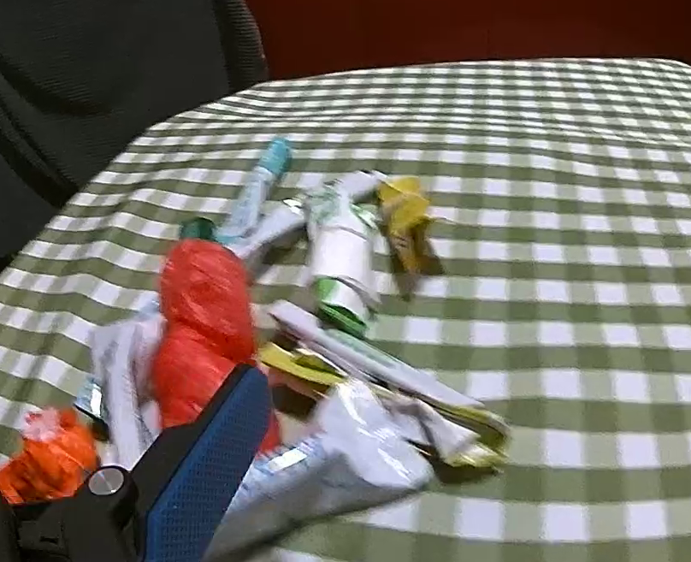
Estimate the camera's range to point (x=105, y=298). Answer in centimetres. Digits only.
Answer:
26.8
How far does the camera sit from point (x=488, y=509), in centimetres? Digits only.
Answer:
16.1
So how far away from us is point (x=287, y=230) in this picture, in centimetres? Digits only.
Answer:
27.0
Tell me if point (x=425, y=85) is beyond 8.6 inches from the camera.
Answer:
Yes
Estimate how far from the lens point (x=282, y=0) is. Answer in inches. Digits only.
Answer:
46.9
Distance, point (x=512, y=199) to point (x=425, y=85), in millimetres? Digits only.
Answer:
238
